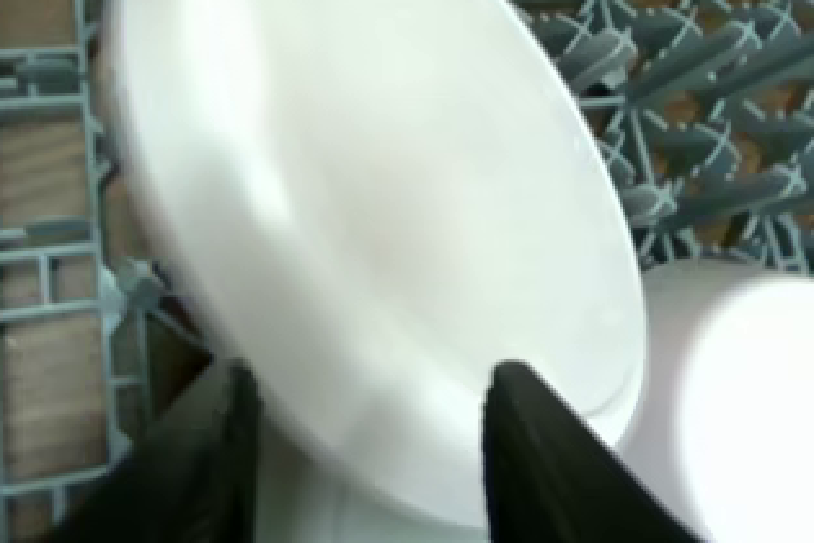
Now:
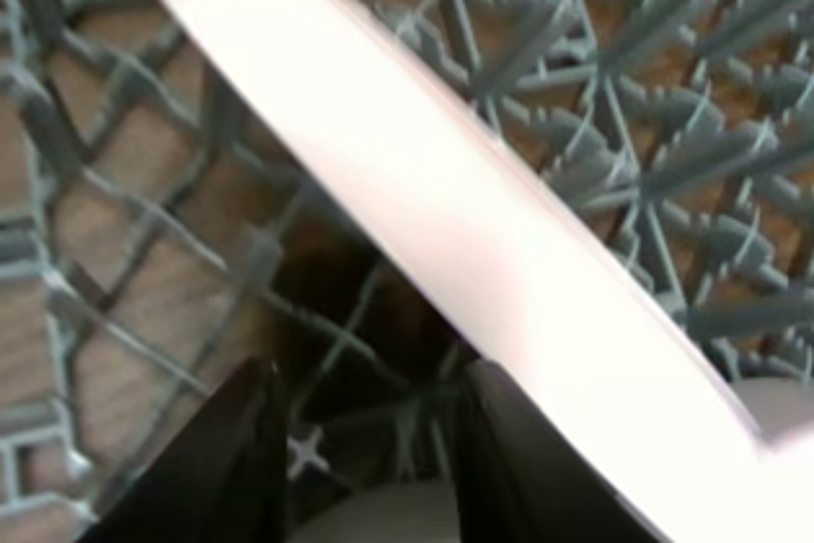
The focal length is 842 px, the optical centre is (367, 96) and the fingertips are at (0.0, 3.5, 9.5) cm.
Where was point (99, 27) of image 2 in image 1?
out of view
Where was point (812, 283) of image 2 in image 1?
[773, 171]
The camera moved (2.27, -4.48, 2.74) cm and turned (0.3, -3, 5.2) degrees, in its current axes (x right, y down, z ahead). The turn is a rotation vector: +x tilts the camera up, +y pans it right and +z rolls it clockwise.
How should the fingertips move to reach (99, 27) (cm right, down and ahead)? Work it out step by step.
Match in image 1: out of view, so can't triangulate
Estimated depth ≈ 31.9 cm
Right of the camera = (x - centre x) × depth / focal length = (99 - 367) × 31.9 / 842 = -10.2 cm
Down from the camera = (y - centre y) × depth / focal length = (27 - 96) × 31.9 / 842 = -2.6 cm
From the fingertips = (right, down, depth) - fingertips = (-10.2, -2.6, 31.9) - (0.0, 3.5, 9.5) = (-10.2, -6.1, 22.4) cm
If I closed now, would that point be between the fingertips? no
